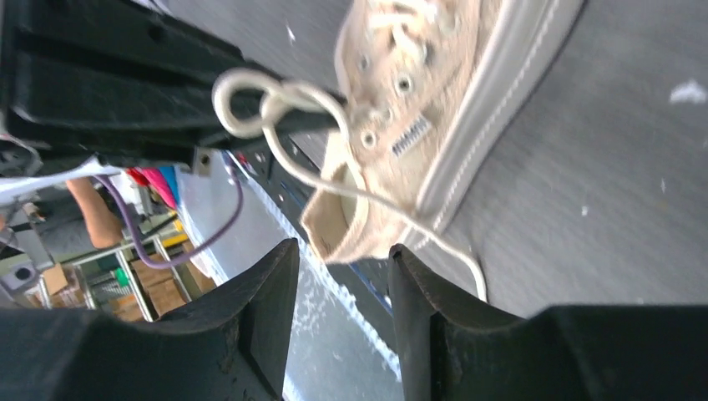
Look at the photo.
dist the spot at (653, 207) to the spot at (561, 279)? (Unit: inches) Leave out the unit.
2.4
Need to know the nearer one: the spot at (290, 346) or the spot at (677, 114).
spot at (677, 114)
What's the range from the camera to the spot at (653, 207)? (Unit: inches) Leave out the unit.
6.1
